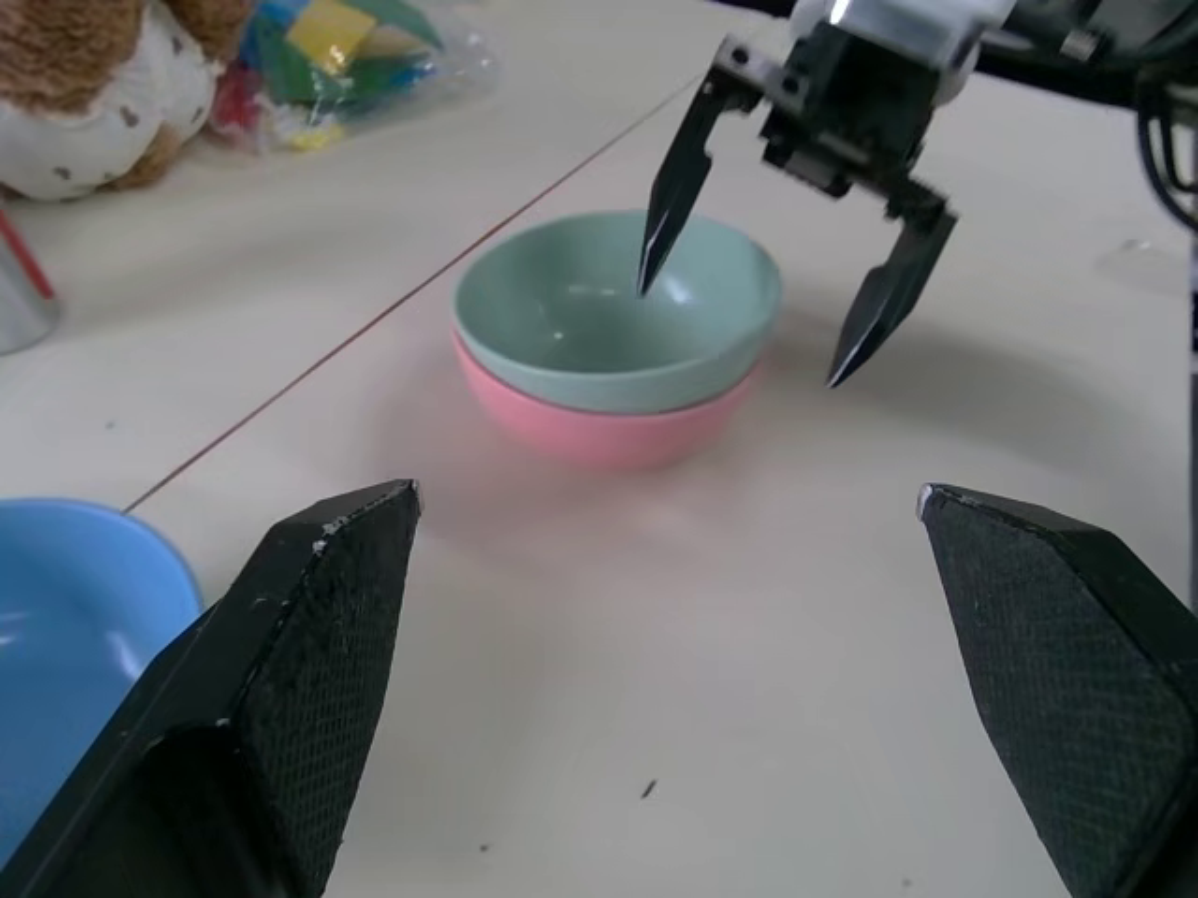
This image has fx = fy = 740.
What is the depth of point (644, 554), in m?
0.285
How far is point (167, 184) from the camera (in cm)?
44.0
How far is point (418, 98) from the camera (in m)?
0.512
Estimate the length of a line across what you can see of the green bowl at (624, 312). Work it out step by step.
Physical size ≈ 12.6 cm
Edges: (456, 296), (771, 326)
Apparent size = √((771 − 456)² + (326 − 296)²) = 316 px
